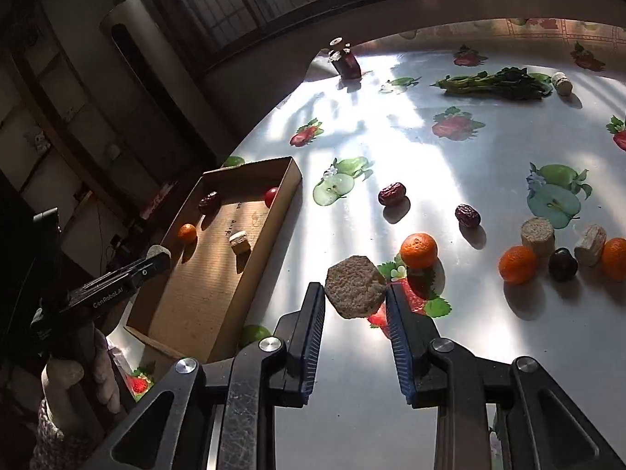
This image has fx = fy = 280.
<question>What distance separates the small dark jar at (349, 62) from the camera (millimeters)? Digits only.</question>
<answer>603</answer>
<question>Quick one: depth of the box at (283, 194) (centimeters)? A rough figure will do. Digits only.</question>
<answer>36</answer>
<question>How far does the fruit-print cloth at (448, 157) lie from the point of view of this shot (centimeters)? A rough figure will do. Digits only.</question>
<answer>32</answer>
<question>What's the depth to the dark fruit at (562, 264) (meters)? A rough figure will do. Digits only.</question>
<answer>0.17</answer>
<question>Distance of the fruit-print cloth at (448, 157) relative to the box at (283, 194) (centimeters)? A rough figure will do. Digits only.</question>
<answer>21</answer>
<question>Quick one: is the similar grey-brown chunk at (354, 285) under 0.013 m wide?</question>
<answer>no</answer>
